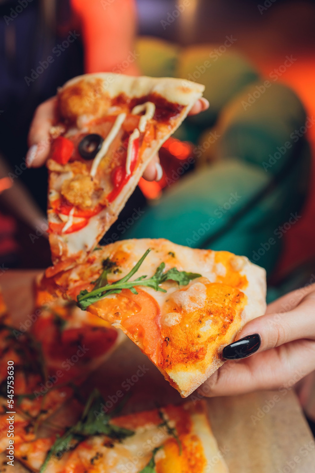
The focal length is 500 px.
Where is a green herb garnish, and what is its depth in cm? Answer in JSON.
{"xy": [131, 285], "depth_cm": 27.8}
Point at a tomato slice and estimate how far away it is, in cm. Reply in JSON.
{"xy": [77, 212], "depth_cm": 30.4}
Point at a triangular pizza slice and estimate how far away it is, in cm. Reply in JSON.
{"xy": [170, 301], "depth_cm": 27.5}
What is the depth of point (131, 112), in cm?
31.5
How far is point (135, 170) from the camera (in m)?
0.302
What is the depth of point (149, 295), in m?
0.280
